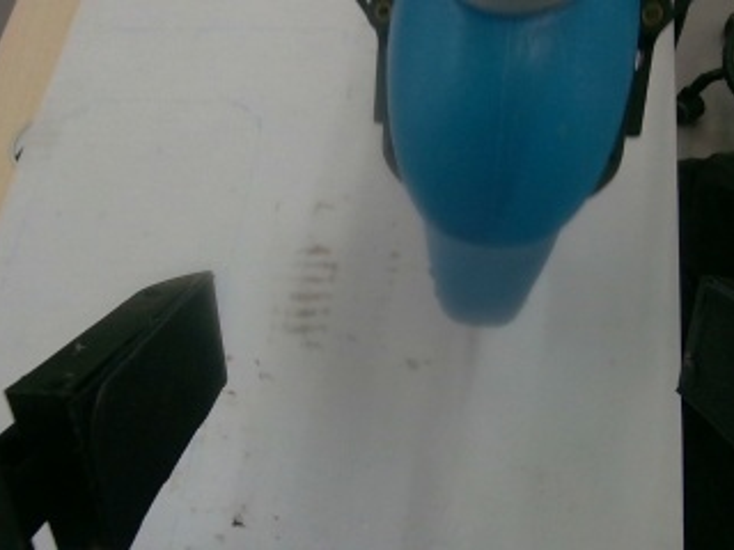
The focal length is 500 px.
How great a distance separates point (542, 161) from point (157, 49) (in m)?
0.436

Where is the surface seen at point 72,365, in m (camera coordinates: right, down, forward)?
(-0.038, 0.012, 0.066)

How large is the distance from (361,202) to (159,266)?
0.506 ft

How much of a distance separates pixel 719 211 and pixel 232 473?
1.403 feet

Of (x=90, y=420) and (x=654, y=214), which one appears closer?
(x=90, y=420)

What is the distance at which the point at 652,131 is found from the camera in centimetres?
33.4

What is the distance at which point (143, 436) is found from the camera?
0.073 metres

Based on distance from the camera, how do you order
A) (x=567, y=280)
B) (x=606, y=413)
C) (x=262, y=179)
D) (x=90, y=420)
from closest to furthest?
(x=90, y=420)
(x=606, y=413)
(x=567, y=280)
(x=262, y=179)

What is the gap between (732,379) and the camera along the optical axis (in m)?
0.069

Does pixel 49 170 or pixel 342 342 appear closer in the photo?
pixel 342 342

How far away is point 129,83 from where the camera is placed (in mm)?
431

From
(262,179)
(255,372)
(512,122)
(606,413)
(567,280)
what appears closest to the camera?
(512,122)

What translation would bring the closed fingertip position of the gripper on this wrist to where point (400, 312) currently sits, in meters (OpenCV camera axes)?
(0.005, 0.018, 0.217)

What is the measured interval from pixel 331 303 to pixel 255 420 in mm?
90

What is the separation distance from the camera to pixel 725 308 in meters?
0.070

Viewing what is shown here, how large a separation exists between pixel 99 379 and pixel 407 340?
0.267 meters

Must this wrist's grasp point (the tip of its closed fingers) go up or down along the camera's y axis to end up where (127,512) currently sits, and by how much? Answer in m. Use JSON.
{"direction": "down", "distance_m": 0.025}

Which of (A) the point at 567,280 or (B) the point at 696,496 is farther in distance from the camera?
(B) the point at 696,496

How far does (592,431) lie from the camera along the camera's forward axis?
28.7 centimetres

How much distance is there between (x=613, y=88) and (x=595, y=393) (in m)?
0.242

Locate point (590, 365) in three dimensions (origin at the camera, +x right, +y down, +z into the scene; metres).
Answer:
(0.138, 0.056, 0.298)

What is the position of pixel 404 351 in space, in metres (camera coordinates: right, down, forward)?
(0.025, 0.050, 0.321)

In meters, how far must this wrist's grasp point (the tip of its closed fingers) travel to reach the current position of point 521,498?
0.223

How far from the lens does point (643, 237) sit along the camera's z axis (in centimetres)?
31.4

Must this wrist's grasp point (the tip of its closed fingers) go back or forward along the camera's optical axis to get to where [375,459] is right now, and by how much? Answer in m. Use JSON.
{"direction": "forward", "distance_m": 0.193}

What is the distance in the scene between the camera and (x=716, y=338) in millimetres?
71

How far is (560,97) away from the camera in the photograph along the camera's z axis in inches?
3.63
